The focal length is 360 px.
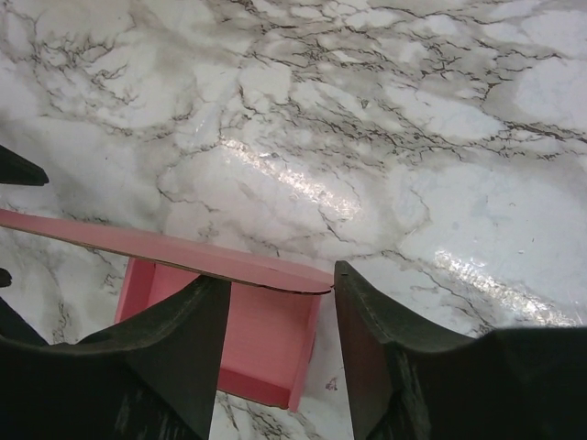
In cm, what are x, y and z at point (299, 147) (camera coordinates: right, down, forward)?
(0.2, -5.2, 24.9)

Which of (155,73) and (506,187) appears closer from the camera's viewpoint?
(506,187)

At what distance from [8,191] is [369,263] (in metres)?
0.309

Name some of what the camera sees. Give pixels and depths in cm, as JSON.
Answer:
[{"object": "tray", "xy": [262, 334], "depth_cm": 23.5}]

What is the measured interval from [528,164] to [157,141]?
256 mm

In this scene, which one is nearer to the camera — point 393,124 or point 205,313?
point 205,313

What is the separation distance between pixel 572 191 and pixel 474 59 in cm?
10.1

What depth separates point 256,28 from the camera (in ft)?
0.887

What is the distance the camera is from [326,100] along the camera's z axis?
0.249m

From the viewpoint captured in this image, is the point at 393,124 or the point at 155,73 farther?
the point at 155,73

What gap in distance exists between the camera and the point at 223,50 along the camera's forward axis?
275 millimetres

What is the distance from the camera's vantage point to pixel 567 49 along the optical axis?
21.6 cm

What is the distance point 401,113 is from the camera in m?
0.235

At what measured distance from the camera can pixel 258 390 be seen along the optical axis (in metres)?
0.222

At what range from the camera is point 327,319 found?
0.228m

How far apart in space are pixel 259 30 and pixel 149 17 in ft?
0.331

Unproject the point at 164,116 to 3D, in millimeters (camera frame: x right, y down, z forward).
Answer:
(-102, -82, 279)

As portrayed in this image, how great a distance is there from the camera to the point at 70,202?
289mm
